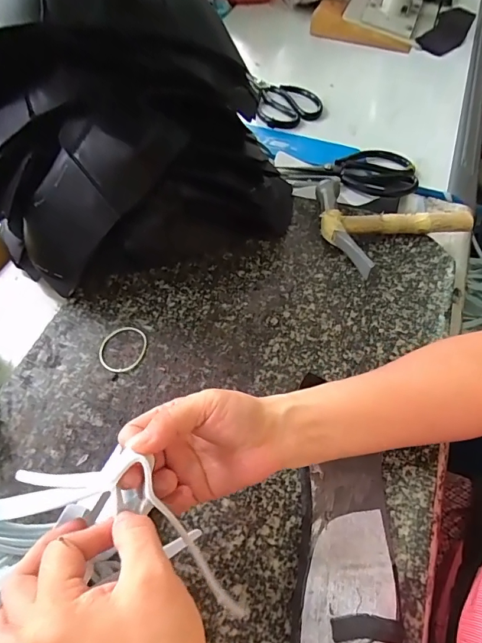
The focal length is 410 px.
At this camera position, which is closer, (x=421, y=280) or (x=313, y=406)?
(x=313, y=406)

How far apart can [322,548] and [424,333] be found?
236 mm

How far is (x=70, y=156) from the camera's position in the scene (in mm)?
372

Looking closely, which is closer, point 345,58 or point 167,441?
point 167,441

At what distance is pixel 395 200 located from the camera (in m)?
0.530

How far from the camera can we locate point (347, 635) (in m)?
0.227

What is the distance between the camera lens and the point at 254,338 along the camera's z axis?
1.333 ft

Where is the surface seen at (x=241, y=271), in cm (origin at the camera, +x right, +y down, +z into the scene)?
(0.5, -4.9, 46.0)

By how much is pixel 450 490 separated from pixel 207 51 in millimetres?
484

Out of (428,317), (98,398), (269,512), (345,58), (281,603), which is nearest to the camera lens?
(281,603)

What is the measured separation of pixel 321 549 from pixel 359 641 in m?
0.060

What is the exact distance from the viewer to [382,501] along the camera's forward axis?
0.302 meters

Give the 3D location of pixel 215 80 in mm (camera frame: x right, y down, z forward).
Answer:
(-17, -198, 379)

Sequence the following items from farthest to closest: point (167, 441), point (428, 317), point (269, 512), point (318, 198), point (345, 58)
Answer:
point (345, 58) → point (318, 198) → point (428, 317) → point (269, 512) → point (167, 441)

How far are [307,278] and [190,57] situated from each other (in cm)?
21.7

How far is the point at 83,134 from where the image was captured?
37.1cm

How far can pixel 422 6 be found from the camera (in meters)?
0.788

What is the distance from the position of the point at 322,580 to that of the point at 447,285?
330 millimetres

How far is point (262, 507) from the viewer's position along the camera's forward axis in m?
0.307

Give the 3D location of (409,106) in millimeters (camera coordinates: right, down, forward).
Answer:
(362, -442, 893)

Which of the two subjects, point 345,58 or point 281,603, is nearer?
point 281,603

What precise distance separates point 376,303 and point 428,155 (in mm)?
811

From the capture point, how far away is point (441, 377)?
0.274 meters
